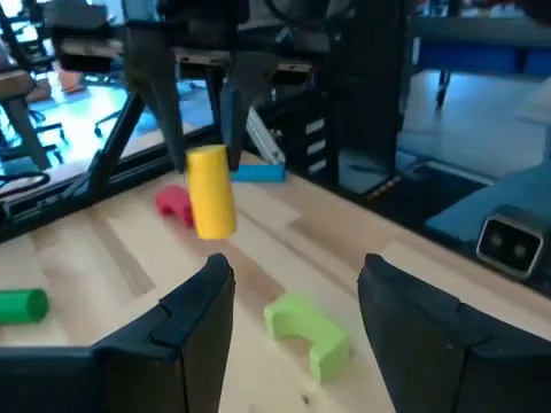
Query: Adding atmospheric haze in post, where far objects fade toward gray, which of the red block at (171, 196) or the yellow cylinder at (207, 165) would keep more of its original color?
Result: the yellow cylinder
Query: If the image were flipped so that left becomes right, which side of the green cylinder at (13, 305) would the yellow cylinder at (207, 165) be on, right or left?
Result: left
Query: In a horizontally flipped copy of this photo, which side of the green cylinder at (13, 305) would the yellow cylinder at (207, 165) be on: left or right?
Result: left
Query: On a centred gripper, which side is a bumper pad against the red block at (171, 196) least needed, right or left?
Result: right
